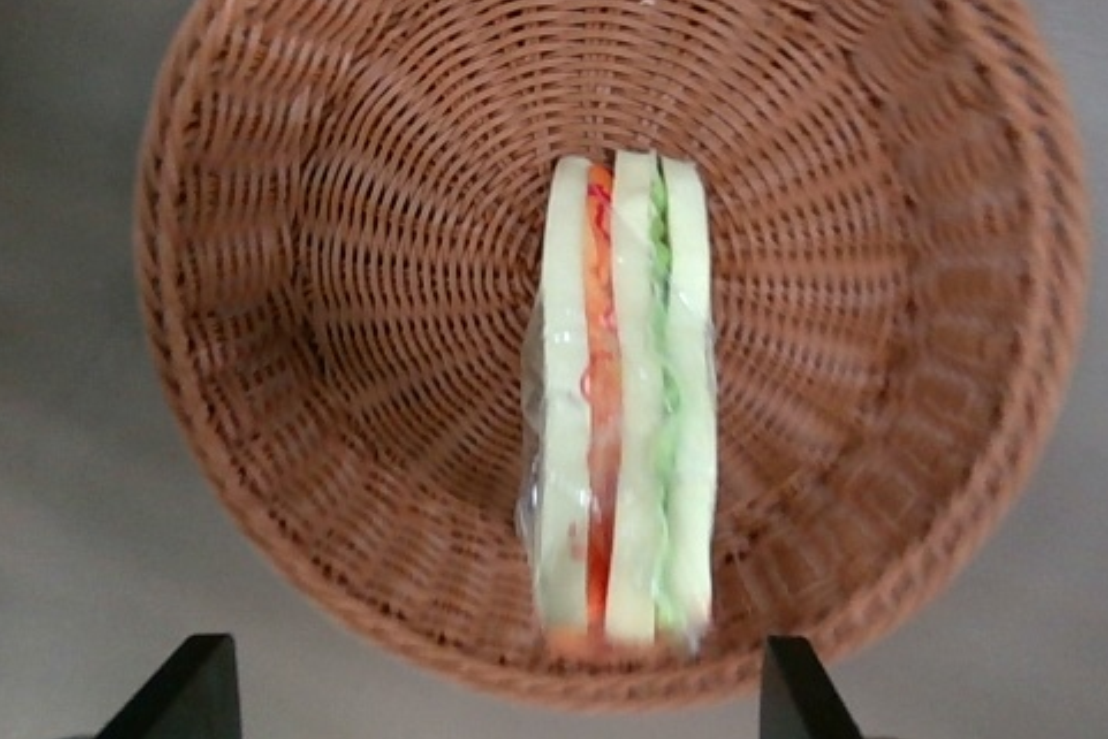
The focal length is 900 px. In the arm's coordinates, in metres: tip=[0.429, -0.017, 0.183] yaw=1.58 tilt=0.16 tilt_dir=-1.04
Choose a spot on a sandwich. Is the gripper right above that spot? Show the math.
Sandwich: at (623, 406)
Where the gripper would land: (563, 496)
Gap right in the image ≈ 0.014 m
Gap up in the image ≈ 0.020 m
Image right, in the arm's axes = (cos(yaw), sin(yaw)) = (cos(1.58), sin(1.58)) = (-0.009, 1.000)
Image up, in the arm's axes = (-sin(yaw), cos(yaw)) = (-1.000, -0.009)
Move = gap right × image right + gap up × image up = 0.014 × (-0.009, 1.000) + 0.020 × (-1.000, -0.009) = (-0.020, 0.014) m
Goal = tip + move = (0.429, -0.017) + (-0.020, 0.014) = (0.409, -0.003) m
Length of the move = √((-0.020)² + 0.014²) = 0.024 m
Lined up (within 0.02 m)? 0.024 ≥ 0.02, so no
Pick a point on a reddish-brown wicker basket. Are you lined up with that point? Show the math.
Reddish-brown wicker basket: at (362, 238)
Where the gripper would land: (563, 496)
Gap right in the image ≈ -0.084 m
Gap up in the image ≈ 0.058 m
Image right, in the arm's axes = (cos(yaw), sin(yaw)) = (cos(1.58), sin(1.58)) = (-0.009, 1.000)
Image up, in the arm's axes = (-sin(yaw), cos(yaw)) = (-1.000, -0.009)
Move = gap right × image right + gap up × image up = -0.084 × (-0.009, 1.000) + 0.058 × (-1.000, -0.009) = (-0.057, -0.085) m
Goal = tip + move = (0.429, -0.017) + (-0.057, -0.085) = (0.372, -0.102) m
Length of the move = √((-0.057)² + (-0.085)²) = 0.102 m
Lined up (within 0.02 m)? 0.102 ≥ 0.02, so no
